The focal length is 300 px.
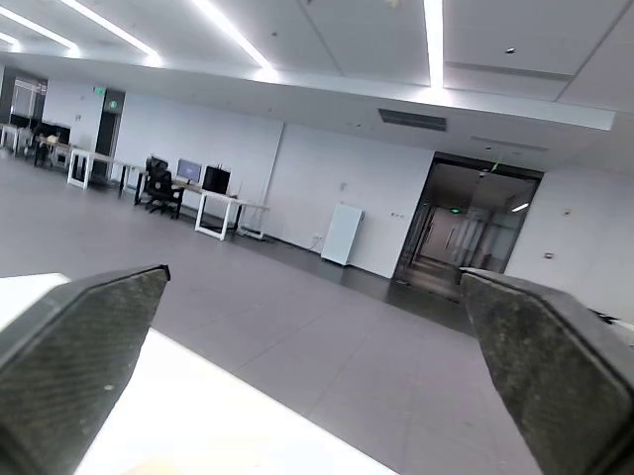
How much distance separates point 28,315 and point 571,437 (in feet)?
0.334

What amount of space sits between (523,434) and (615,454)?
0.023 meters

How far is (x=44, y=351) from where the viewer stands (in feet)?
0.168

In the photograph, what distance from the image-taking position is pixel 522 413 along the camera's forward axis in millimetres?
67

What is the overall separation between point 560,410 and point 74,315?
95 millimetres

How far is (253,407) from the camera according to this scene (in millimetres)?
454

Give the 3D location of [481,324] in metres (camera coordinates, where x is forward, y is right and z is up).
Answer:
(0.083, 0.046, -0.019)

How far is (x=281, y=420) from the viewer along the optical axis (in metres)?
0.445

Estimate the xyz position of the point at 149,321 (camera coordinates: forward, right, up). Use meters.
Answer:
(0.088, -0.049, -0.019)

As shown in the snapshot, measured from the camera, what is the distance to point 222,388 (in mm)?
472

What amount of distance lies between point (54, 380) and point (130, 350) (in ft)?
0.084

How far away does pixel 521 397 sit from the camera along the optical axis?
0.221ft

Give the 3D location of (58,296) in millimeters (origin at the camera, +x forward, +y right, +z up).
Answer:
(60, -52, -8)

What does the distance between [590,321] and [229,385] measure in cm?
50.8

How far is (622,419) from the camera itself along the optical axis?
0.146 feet

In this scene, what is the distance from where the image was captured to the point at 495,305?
7.7 cm

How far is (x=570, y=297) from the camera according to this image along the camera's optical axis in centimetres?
6.4

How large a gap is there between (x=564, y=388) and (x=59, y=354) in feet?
0.307
